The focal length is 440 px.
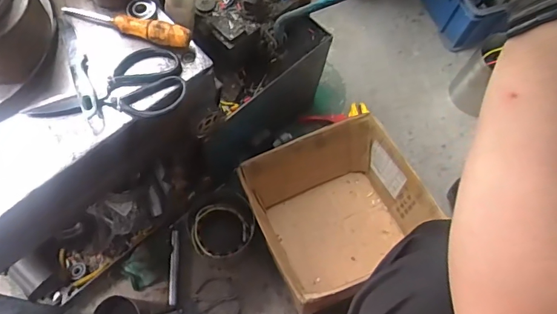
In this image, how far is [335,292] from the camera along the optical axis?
0.752m

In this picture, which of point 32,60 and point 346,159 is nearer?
point 32,60

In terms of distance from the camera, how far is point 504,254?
1.101 ft

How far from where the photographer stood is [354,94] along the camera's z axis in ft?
3.714

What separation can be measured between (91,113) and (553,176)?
1.523ft

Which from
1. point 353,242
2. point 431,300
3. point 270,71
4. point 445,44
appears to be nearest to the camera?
point 431,300

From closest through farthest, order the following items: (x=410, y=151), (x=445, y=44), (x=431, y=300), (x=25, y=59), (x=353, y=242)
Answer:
(x=431, y=300)
(x=25, y=59)
(x=353, y=242)
(x=410, y=151)
(x=445, y=44)

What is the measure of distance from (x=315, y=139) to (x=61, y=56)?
0.504 m

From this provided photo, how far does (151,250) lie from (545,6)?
797 millimetres

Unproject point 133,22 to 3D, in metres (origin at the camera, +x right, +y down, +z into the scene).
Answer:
(-0.196, -0.181, 0.570)

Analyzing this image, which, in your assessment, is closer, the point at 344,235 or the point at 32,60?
the point at 32,60

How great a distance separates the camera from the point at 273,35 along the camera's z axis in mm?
731

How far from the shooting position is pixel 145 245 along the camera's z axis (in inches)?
35.10

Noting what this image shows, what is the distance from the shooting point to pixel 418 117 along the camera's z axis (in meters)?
1.105

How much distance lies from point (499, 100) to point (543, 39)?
0.049m

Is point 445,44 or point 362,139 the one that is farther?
point 445,44

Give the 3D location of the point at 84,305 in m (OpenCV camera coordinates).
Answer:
(-0.398, 0.303, 0.866)

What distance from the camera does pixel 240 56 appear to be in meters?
0.744

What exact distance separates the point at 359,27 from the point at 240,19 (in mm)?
571

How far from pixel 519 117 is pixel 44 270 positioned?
0.847 metres

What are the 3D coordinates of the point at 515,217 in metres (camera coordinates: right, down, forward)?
(0.165, 0.042, 0.325)

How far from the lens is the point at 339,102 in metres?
1.123

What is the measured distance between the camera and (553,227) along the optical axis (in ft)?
1.046
